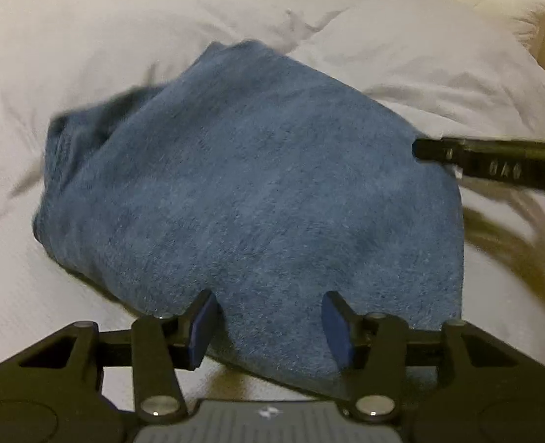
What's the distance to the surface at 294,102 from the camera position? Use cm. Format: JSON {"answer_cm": 25.0}
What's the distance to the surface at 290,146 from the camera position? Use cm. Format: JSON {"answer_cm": 22.6}
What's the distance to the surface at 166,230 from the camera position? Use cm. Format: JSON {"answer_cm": 18.7}
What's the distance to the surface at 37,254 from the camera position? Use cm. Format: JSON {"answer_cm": 20.5}
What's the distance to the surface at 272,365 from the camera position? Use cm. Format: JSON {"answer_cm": 15.4}
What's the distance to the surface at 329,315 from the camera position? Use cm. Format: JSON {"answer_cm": 12.9}
